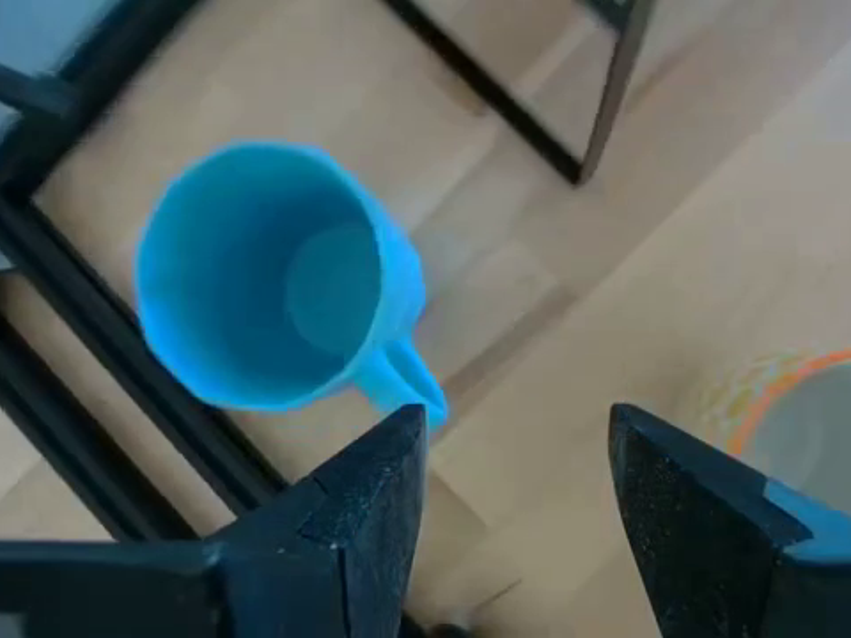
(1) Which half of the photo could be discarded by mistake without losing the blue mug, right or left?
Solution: right
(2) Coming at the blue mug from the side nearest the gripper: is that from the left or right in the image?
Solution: right
